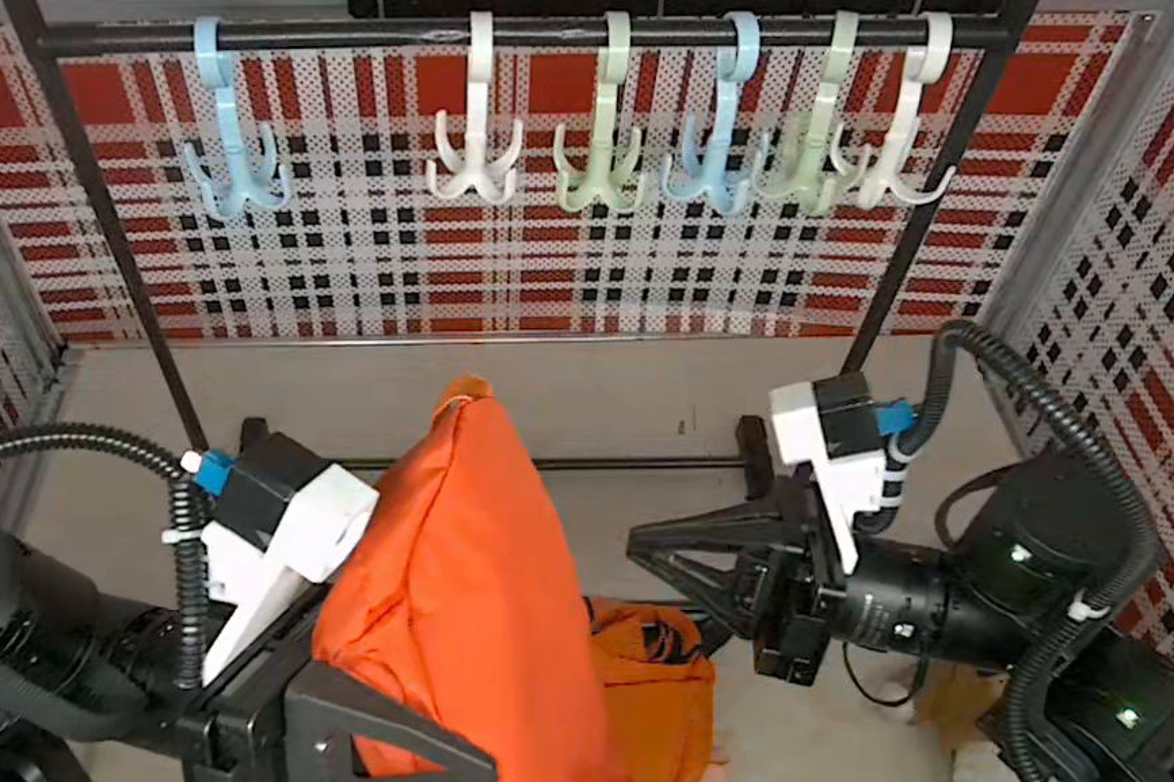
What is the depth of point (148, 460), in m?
0.37
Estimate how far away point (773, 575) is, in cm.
50.0
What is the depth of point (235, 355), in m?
1.28
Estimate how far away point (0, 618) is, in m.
0.33
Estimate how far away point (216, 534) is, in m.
0.35
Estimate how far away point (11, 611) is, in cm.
33.4
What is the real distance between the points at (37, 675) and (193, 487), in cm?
8.7
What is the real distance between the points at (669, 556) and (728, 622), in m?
0.05
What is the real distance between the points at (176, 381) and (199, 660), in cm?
54.6
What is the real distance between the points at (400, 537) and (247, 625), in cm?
6.3
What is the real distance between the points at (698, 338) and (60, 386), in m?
0.81
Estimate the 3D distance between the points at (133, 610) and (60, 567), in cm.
5.0
